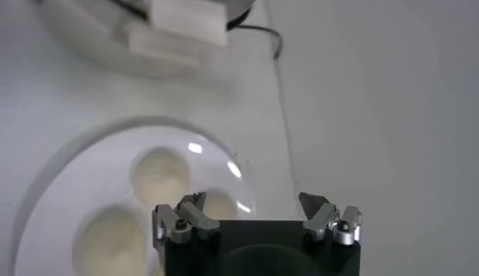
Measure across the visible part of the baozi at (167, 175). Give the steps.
Physical size ≈ 8.4 cm
Opposite edges: (132, 185), (189, 169)
Size in pixels = √((189 - 132)² + (185 - 169)²) = 59 px
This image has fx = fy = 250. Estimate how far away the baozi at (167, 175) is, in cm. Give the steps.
Depth = focal length × physical size / size in pixels = 250 × 8.4 / 59 = 35.6 cm
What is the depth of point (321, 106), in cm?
53.9
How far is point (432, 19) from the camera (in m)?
0.371
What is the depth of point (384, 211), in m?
0.420
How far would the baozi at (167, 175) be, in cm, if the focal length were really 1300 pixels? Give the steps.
Depth = focal length × physical size / size in pixels = 1300 × 8.4 / 59 = 185.1 cm
